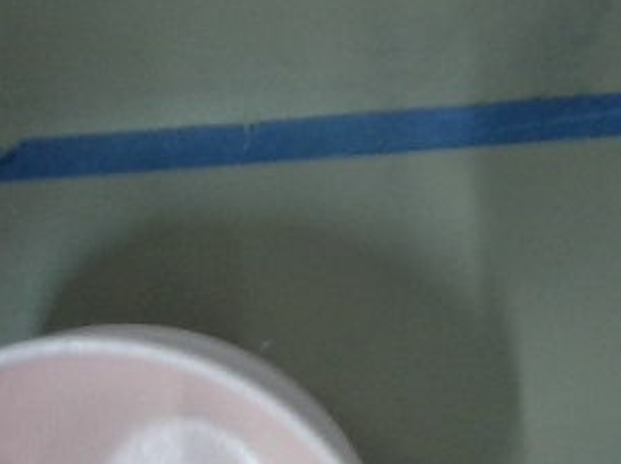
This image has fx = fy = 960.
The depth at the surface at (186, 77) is 22.5 cm.
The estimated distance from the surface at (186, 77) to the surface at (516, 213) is 8.3 cm.
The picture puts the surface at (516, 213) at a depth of 22.1 cm.
